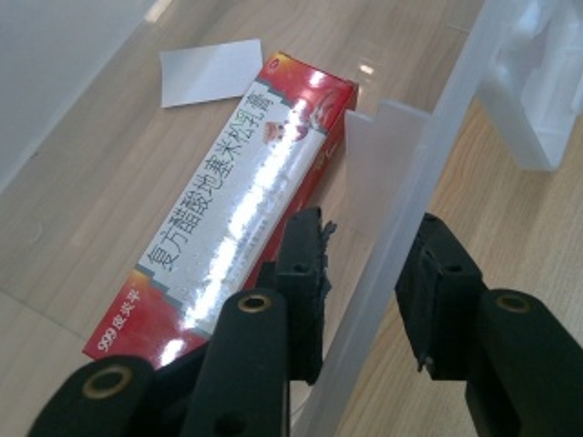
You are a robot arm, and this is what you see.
**Question:** What depth would a depth sensor at the camera report for the red medicine carton at (235, 210)? Use a full sentence.
**Answer:** The z-distance from the camera to the red medicine carton at (235, 210) is 15.0 centimetres.

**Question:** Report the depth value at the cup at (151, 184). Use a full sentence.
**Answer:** I'd need a view that shows the cup, and this one doesn't.

**Question:** Please report the distance between the lens and the surface at (70, 352). Use a full sentence.
**Answer:** The estimated depth of the surface at (70, 352) from the camera is 17.1 centimetres.

**Question:** Where along the depth axis is the surface at (463, 203), counting from the camera? Use a full sentence.
**Answer:** The range from the camera to the surface at (463, 203) is 16.8 centimetres.

